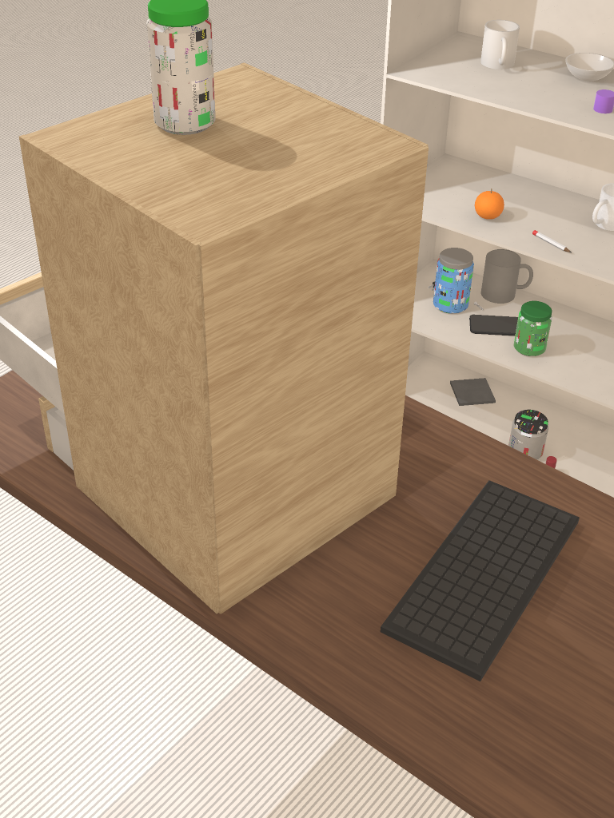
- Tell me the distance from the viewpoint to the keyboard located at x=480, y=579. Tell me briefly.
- Looks like 1313 mm.
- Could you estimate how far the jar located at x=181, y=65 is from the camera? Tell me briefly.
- 1089 mm, roughly.
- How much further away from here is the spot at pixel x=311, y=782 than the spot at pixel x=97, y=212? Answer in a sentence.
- I'd say 915 mm.
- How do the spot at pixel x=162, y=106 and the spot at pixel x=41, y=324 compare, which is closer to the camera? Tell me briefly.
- Closer: the spot at pixel x=162, y=106
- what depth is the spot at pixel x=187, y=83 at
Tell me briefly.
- Around 1102 mm.
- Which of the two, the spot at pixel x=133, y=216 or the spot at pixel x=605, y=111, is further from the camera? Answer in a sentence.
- It's the spot at pixel x=605, y=111.
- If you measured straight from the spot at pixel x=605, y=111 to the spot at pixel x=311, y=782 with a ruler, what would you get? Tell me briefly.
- Looks like 1413 mm.
